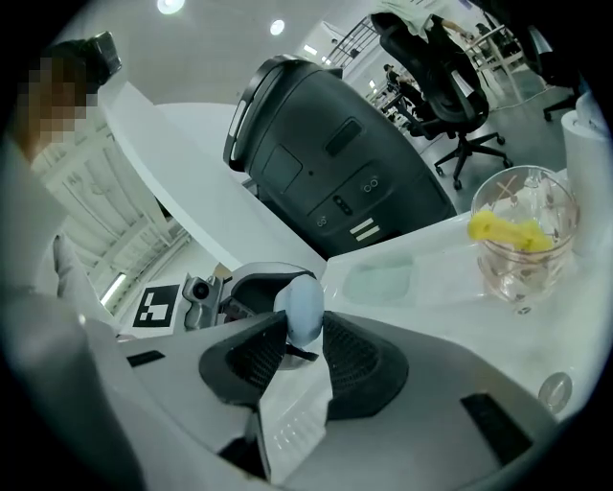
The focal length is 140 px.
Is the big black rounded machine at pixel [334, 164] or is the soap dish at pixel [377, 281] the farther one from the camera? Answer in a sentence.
Of the big black rounded machine at pixel [334, 164] and the soap dish at pixel [377, 281], the more distant from the viewpoint is the big black rounded machine.
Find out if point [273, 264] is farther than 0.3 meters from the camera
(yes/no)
No
